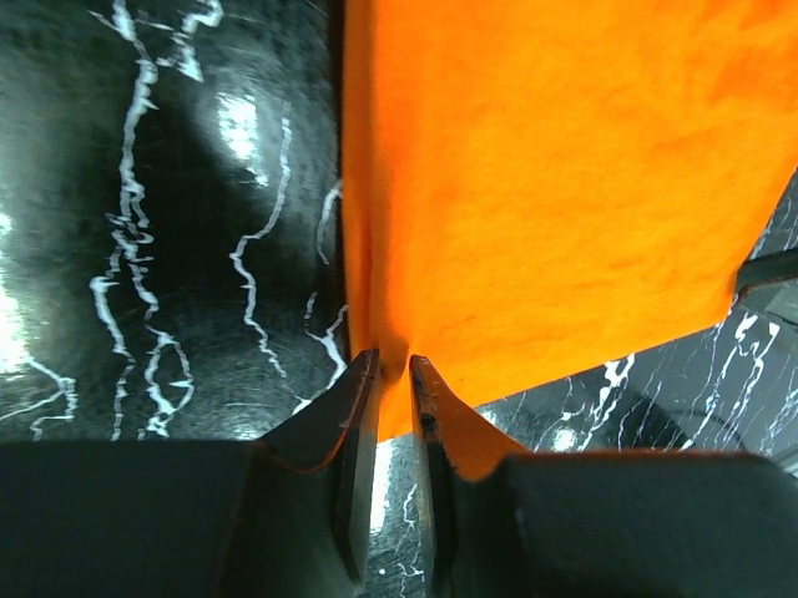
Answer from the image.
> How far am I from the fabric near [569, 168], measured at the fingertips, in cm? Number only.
8.6
